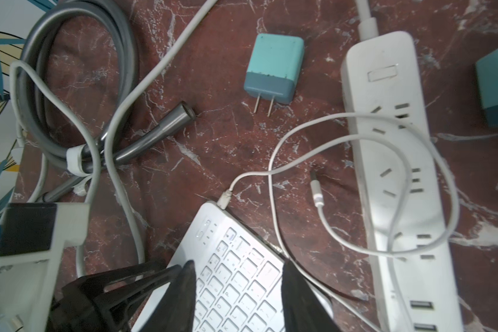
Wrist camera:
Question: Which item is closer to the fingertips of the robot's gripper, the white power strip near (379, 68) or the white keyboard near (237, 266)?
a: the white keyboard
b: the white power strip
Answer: a: the white keyboard

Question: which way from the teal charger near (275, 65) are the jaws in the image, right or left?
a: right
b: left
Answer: b: left

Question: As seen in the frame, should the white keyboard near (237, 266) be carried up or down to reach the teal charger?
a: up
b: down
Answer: a: up

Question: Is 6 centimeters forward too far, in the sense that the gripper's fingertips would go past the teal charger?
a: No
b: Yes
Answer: a: No

